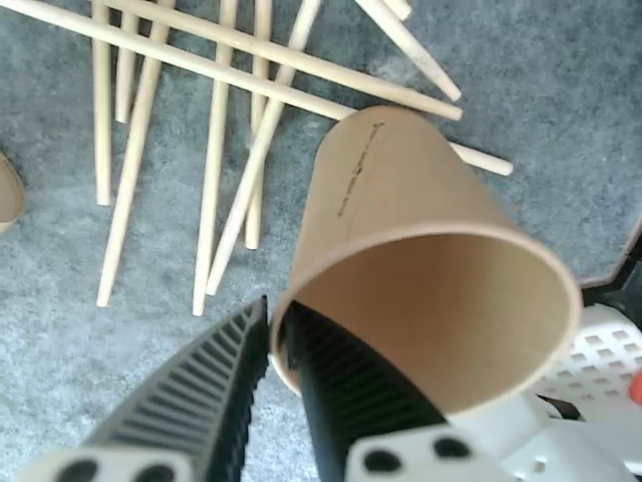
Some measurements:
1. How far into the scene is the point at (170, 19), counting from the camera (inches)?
6 inches
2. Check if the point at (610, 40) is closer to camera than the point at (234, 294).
Yes
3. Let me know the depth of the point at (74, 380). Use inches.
10 inches
